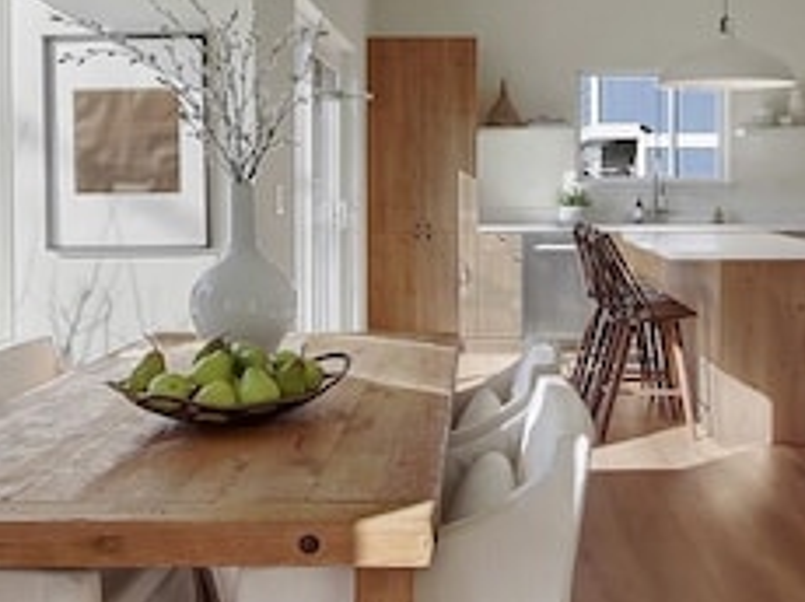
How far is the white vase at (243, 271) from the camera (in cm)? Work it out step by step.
Endpoints: (252, 184), (218, 341)
Real size ≈ 35.9 cm
Size in the image = √((252 − 218)² + (341 − 184)²) = 161 px
Focal length ≈ 1160 px
Distance = focal length × real size / size in the image = 1160 × 35.9 / 161 = 258.7 cm
